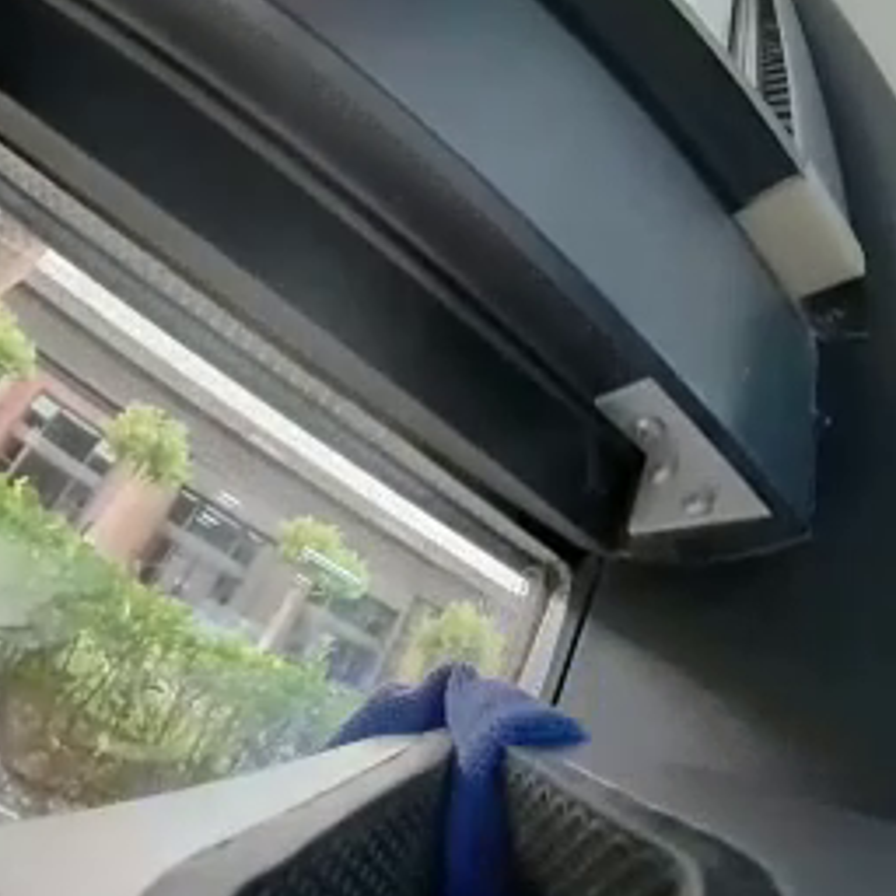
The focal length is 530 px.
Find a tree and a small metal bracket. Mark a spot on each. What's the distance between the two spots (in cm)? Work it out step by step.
Tree: at (460, 635), depth ≈ 16.2 cm
Small metal bracket: at (694, 491), depth ≈ 13.5 cm
Offset in the image plane ≈ 7.8 cm
Depth offset = 16.2 - 13.5 = 2.7 cm
Straight-line distance = √(offset in the image plane² + depth offset²) = √(7.8² + 2.7²) = 8.3 cm
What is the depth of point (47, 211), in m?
0.103
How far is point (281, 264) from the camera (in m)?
0.110
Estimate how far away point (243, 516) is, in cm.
13.6
